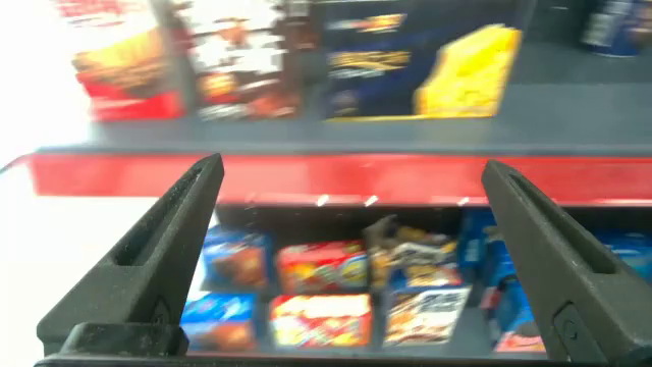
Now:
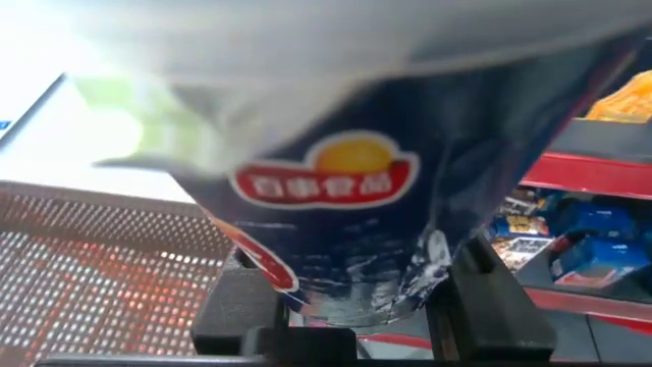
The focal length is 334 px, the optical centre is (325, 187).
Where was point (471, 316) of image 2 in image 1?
out of view
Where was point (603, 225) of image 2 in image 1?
hidden
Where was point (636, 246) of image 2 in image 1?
hidden
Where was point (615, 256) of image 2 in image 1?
hidden
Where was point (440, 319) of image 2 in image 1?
on the gripper
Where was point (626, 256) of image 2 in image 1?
hidden
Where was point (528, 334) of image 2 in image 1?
out of view
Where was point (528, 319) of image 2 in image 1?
out of view
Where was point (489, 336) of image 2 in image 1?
out of view
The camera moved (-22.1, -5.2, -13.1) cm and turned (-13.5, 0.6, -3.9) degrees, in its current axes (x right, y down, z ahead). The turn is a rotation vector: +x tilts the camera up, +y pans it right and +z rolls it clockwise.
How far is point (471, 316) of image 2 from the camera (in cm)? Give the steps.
Match in image 1: out of view, so can't triangulate
Depth by eye ≈ 6.5 cm
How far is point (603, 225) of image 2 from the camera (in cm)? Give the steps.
Match in image 1: hidden, so can't triangulate
Depth by eye ≈ 55.4 cm
